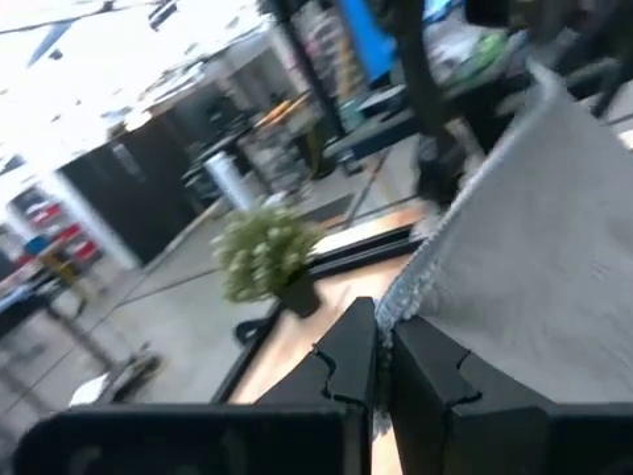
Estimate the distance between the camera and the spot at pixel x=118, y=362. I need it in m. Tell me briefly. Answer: Roughly 3.29 m.
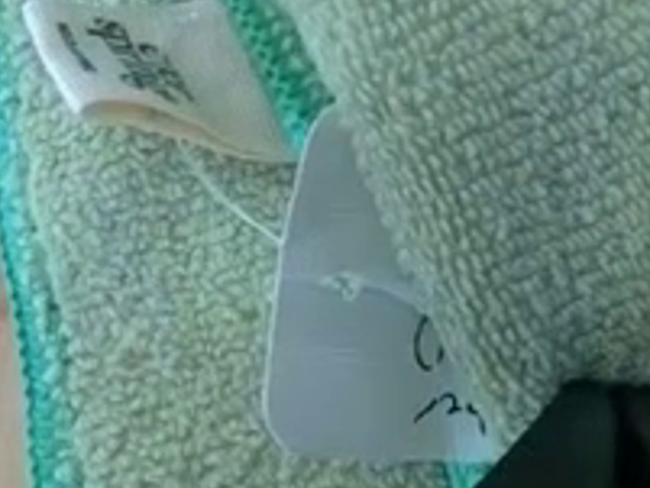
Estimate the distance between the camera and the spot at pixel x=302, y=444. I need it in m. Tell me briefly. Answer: Roughly 0.11 m.
